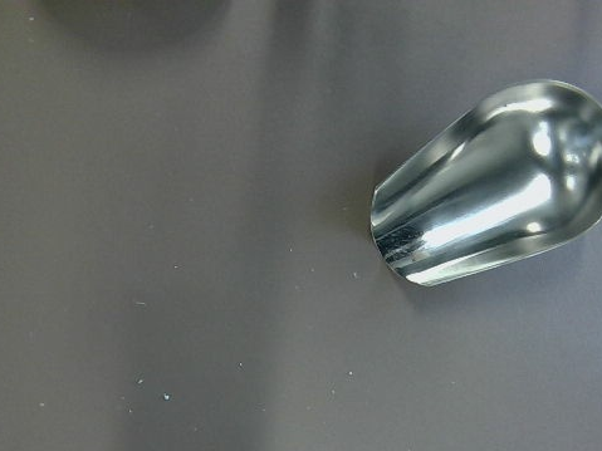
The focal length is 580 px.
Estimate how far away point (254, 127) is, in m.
0.377
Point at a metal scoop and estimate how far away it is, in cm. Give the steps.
Location: (519, 176)
Opposite edges: (530, 82), (580, 233)
Apparent size = √((580 − 530)² + (233 − 82)²) = 159 px
True size ≈ 9.3 cm
Depth = focal length × true size / apparent size = 580 × 9.3 / 159 = 33.9 cm
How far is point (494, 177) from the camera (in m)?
0.353
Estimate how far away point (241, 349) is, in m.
0.373
